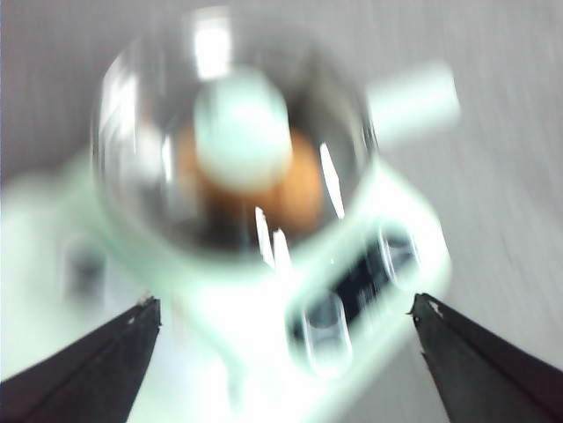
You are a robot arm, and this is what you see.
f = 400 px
* **farther object (the spot at (x=347, y=332) | the potato at (x=295, y=189)):** The spot at (x=347, y=332)
* **the spot at (x=353, y=242) or the spot at (x=80, y=333) farther away:** The spot at (x=353, y=242)
* **dist the spot at (x=349, y=349) to the potato at (x=295, y=189):** 0.131 m
* **lens-to-spot at (x=39, y=340) distance:** 0.244 m
* **measured depth of the spot at (x=349, y=349):** 0.288 m
* **range to the spot at (x=355, y=190):** 0.244 m
* **the spot at (x=453, y=386) camera range:** 0.098 m
